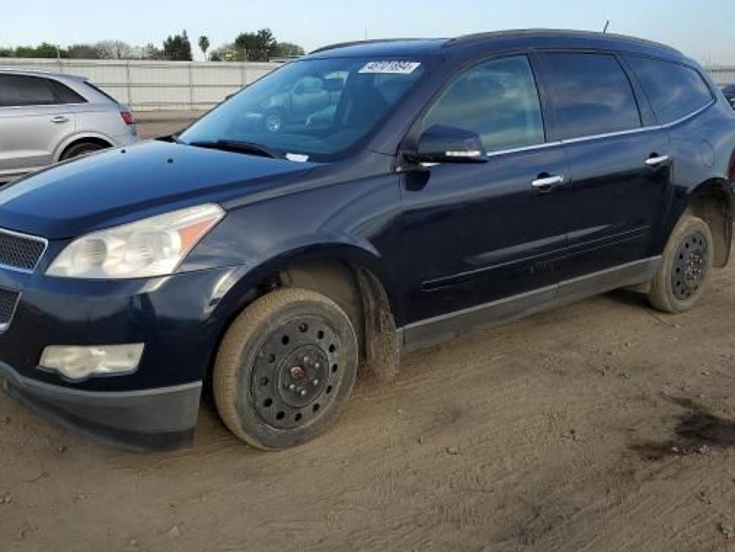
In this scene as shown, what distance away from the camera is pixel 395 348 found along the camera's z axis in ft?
12.2

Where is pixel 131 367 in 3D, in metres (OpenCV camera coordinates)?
(-0.89, 0.35, 2.92)

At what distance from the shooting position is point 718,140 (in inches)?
210

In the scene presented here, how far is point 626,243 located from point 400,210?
1893mm

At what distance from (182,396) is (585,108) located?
2856 mm

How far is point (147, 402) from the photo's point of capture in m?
2.97

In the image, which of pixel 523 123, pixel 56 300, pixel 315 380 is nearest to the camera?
pixel 56 300

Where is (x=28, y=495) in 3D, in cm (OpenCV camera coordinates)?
(-134, 87, 304)

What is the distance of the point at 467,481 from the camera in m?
3.24

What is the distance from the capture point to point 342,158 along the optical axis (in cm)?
349

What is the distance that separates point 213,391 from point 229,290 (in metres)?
0.48

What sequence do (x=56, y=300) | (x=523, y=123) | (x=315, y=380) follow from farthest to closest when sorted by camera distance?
(x=523, y=123) → (x=315, y=380) → (x=56, y=300)

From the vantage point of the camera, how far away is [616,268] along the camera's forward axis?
4.82m

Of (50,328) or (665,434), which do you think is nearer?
(50,328)

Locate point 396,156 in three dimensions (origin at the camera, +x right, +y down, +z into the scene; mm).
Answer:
(133, -549, 3570)

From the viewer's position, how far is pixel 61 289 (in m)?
2.88

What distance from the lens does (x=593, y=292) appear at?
187 inches

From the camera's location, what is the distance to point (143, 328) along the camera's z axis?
288cm

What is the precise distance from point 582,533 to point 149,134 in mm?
17530

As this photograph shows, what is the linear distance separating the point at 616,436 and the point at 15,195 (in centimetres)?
298

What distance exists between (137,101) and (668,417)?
32172 millimetres

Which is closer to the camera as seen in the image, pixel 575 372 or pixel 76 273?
pixel 76 273

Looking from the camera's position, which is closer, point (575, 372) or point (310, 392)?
point (310, 392)
